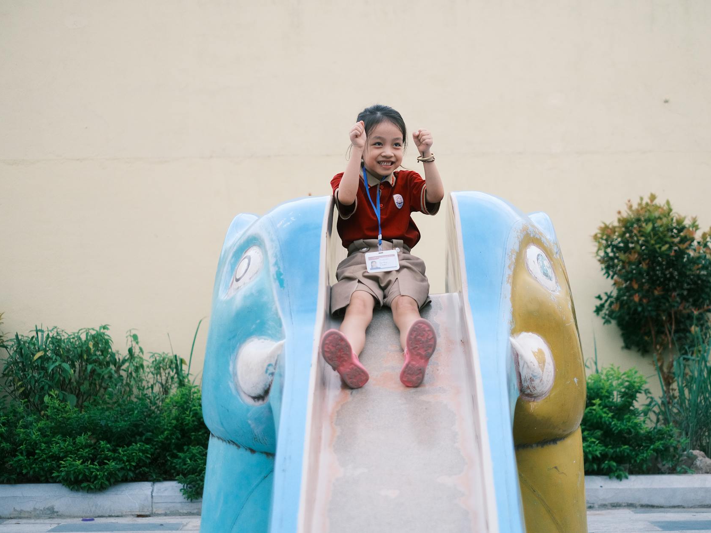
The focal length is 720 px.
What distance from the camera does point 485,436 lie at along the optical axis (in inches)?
78.1

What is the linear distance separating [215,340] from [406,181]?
1.18m

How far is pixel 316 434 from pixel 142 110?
199 inches

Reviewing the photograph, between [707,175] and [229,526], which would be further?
[707,175]

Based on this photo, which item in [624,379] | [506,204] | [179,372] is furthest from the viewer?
[179,372]

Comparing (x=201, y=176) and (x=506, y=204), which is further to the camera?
(x=201, y=176)

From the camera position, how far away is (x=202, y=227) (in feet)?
20.7

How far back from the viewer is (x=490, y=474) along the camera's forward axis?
1.91 meters

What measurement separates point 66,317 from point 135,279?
679 mm

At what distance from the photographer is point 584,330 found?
241 inches

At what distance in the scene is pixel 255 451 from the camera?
98.2 inches

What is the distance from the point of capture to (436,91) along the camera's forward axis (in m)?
6.39

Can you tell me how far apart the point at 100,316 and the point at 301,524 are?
4892mm

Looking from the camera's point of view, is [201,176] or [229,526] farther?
[201,176]

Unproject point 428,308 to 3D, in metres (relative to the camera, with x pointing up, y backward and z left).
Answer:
(-0.16, -2.75, -0.28)

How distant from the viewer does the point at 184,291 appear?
6244 mm

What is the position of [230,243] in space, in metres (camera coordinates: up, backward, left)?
(0.10, -3.14, 0.54)

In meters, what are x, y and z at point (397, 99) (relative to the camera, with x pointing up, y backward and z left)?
(1.48, -6.41, -0.37)

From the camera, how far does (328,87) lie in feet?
21.1

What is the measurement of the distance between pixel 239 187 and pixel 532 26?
296 centimetres

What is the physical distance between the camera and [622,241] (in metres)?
5.71

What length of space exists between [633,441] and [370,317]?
9.46 ft

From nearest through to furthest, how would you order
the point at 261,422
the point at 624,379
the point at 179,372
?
1. the point at 261,422
2. the point at 624,379
3. the point at 179,372
